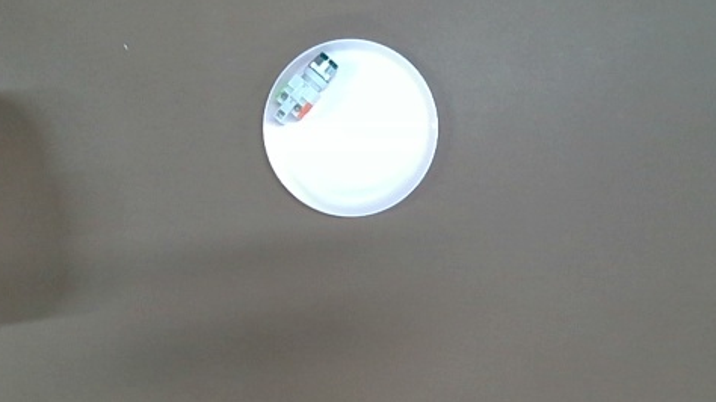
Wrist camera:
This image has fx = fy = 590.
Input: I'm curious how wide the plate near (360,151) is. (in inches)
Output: The width across the plate near (360,151) works out to 7.3 inches.
